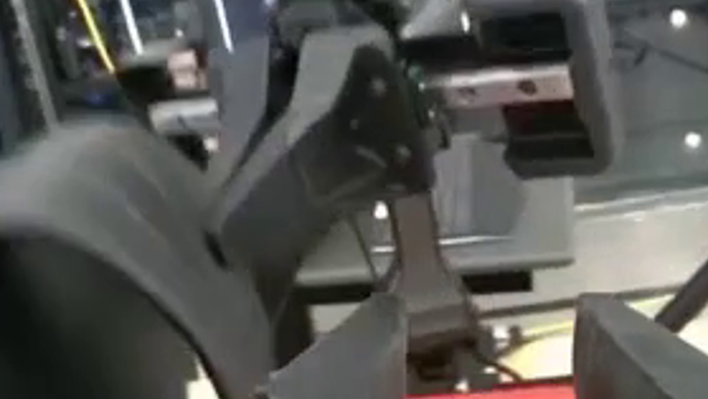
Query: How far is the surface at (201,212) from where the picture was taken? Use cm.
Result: About 23.0 centimeters from the camera.
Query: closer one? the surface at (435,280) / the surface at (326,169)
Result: The surface at (326,169) is closest.
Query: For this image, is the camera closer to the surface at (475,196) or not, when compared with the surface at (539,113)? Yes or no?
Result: No
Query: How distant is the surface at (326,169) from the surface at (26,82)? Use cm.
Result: I'd say 105.5 centimeters.
